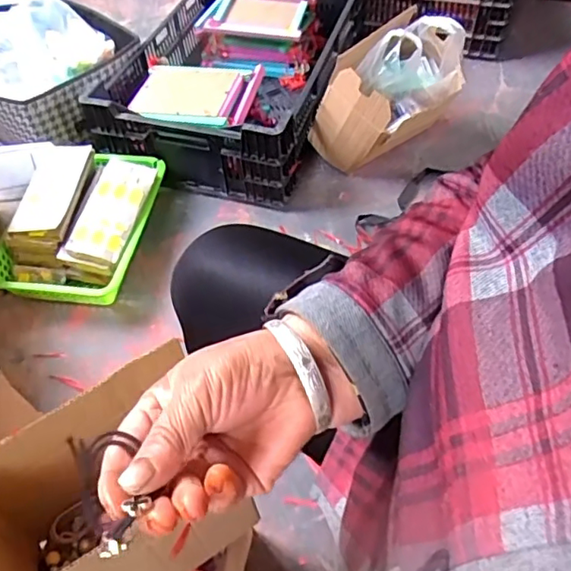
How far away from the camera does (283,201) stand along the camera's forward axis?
41.49 inches

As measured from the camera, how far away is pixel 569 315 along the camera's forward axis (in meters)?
0.203

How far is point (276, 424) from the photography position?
0.294 m

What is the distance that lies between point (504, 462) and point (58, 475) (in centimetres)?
41.6

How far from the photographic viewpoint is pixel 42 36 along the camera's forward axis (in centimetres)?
119.3

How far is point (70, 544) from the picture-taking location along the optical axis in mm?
554

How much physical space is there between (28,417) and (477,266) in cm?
60.1

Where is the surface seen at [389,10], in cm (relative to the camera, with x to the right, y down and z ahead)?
(25.1, -65.9, 129.7)

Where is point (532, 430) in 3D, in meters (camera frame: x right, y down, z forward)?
(0.086, 0.050, 0.206)

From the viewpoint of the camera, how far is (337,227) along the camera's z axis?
1.032m

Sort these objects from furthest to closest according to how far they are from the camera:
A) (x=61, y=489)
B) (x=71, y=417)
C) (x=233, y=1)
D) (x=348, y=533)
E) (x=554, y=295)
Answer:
(x=233, y=1), (x=61, y=489), (x=71, y=417), (x=348, y=533), (x=554, y=295)

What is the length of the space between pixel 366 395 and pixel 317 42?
1231mm

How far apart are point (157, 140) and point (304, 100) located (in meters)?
0.289

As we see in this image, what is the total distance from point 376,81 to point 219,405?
2.636 ft

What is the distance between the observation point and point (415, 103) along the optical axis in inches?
39.43

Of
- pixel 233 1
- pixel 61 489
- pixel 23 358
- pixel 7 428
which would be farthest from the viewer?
pixel 233 1

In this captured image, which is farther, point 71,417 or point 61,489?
point 61,489

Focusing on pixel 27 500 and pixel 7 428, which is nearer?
pixel 27 500

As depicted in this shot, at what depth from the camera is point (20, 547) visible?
50.8 centimetres

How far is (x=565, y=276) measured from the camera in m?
0.216

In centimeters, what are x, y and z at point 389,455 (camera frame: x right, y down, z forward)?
(6.4, 10.4, 36.3)

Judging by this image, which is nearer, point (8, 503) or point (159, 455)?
point (159, 455)

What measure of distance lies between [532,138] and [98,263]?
81.4 cm
